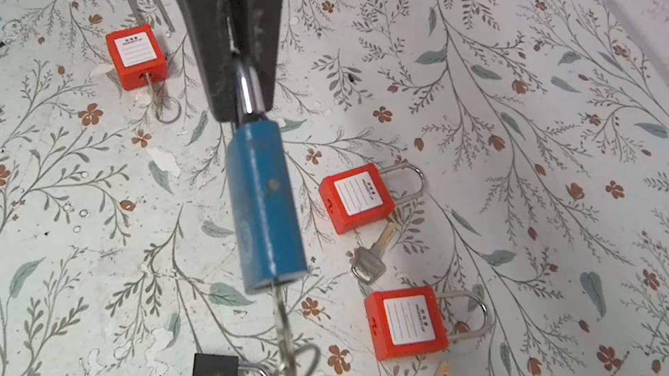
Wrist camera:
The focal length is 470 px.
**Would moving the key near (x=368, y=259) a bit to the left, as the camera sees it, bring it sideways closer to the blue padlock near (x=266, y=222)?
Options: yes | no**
yes

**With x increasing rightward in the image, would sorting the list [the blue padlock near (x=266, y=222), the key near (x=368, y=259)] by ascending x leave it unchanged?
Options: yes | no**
yes

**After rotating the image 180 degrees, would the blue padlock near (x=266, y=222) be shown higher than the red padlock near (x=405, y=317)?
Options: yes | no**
no

